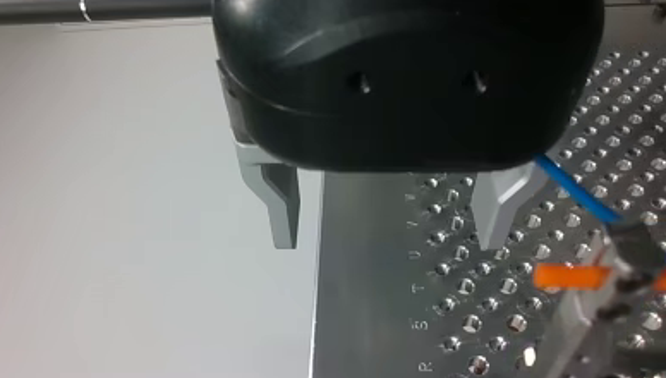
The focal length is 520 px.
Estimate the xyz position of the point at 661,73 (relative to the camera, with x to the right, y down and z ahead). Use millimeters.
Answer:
(224, -79, 352)

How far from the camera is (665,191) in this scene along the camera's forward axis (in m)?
0.281

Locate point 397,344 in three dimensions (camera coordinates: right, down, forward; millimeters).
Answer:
(29, 70, 233)

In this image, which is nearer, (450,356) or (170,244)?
(450,356)

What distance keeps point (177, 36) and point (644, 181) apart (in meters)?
0.369

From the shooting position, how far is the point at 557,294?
0.242 m

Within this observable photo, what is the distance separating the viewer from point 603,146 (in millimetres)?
308

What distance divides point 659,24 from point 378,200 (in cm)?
27.4

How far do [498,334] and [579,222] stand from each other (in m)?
0.083

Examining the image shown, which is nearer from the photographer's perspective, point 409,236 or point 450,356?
point 450,356

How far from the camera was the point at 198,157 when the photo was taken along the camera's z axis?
341mm

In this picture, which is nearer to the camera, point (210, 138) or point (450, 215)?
point (450, 215)

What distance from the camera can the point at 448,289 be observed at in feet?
0.818

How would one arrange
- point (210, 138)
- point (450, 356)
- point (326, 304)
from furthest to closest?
point (210, 138), point (326, 304), point (450, 356)

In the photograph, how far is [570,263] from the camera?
260 mm

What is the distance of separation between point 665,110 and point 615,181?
7.5 centimetres

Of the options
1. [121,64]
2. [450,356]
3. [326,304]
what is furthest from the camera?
[121,64]

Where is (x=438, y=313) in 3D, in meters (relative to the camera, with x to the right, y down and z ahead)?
(0.050, 0.058, 0.241)

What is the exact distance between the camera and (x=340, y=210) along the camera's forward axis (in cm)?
29.0

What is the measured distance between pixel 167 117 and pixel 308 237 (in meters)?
0.156

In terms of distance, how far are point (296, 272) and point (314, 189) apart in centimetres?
6.0

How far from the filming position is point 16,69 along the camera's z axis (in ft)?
1.415

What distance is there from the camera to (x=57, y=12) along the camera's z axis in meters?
0.546
